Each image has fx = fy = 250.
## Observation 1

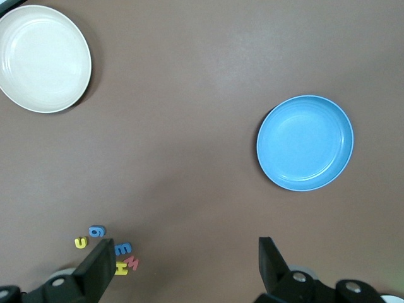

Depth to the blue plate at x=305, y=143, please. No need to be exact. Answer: About 51 cm
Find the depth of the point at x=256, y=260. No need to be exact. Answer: About 57 cm
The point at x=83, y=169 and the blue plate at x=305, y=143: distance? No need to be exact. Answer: About 48 cm
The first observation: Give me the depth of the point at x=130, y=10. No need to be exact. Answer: About 47 cm
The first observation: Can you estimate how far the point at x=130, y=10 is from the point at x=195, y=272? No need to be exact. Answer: About 59 cm
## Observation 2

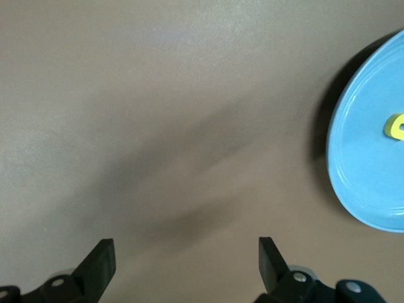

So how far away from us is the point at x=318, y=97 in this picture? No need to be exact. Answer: About 22 cm
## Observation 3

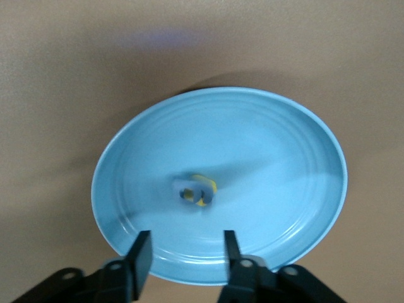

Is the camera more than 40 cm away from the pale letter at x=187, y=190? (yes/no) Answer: No
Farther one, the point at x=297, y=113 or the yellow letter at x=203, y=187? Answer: The yellow letter at x=203, y=187
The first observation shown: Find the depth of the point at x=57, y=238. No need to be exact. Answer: About 56 cm
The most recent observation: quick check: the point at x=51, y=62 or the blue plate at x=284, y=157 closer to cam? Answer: The point at x=51, y=62
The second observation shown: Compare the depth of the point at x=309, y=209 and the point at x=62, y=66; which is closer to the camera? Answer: The point at x=62, y=66
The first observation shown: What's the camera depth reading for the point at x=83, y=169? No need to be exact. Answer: About 53 cm
